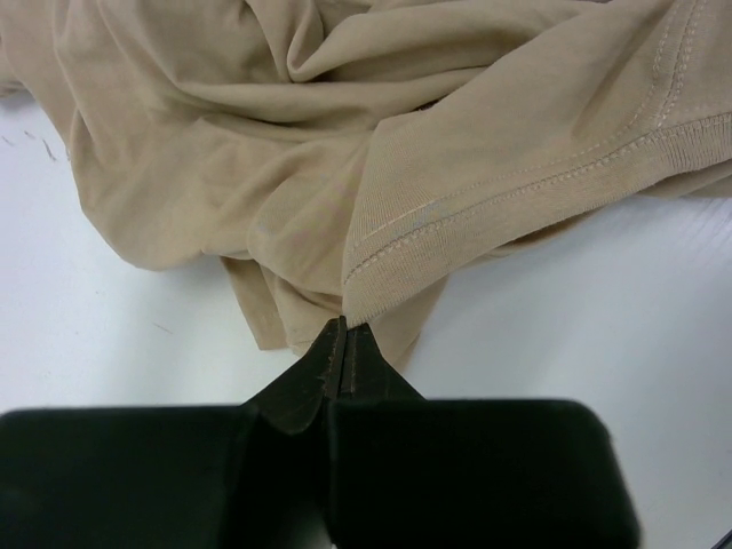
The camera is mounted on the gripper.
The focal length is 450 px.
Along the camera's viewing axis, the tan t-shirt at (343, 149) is 0.224 metres out.
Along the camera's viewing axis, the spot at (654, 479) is 0.237 metres out.
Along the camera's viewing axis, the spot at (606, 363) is 0.234 metres out.
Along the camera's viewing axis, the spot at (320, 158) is 0.227 metres out.
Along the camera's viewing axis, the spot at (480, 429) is 0.033 metres out.
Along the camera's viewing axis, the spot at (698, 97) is 0.161 metres out.
